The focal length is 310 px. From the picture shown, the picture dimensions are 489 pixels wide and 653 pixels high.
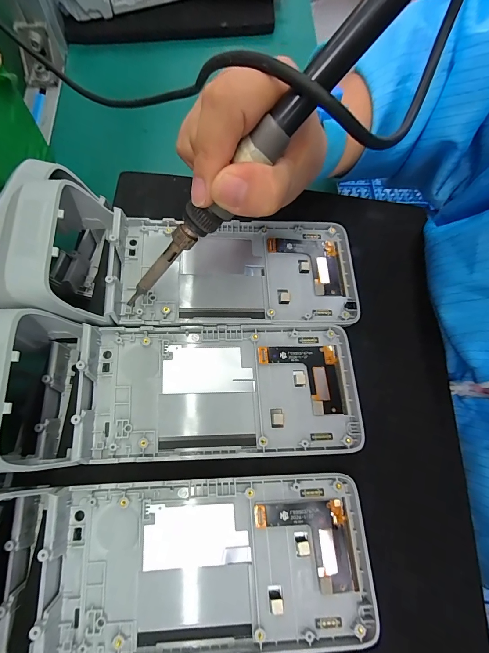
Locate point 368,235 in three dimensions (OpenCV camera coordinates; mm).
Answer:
(92, -67, 254)

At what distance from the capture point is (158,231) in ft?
0.727

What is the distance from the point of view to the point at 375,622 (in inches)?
6.08

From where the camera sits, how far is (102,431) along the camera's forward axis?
17.0 cm

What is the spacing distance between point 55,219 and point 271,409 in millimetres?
165

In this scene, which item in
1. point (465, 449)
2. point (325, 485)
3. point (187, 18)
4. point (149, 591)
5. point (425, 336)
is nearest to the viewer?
point (149, 591)

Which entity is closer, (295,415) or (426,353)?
(295,415)

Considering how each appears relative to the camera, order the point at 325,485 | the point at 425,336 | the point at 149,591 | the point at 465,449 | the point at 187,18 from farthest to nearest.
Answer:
the point at 187,18, the point at 425,336, the point at 465,449, the point at 325,485, the point at 149,591

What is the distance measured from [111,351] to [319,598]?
0.177 metres

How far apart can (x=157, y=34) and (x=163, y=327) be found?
1.322 ft

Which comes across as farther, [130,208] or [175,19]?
[175,19]

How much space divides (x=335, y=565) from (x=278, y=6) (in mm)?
569

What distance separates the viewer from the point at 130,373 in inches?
7.19

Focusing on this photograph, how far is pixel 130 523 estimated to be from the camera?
15.4 centimetres

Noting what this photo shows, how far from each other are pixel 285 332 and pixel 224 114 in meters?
0.124

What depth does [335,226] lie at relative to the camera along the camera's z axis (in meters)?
0.243

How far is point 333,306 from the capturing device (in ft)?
0.726

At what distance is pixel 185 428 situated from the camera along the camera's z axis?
0.574 feet

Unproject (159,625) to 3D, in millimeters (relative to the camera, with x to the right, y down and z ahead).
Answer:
(-42, 149, 141)

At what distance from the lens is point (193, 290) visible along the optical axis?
21.0 cm

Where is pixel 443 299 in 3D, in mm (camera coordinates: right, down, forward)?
(121, -15, 208)

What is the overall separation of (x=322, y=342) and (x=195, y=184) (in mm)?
124
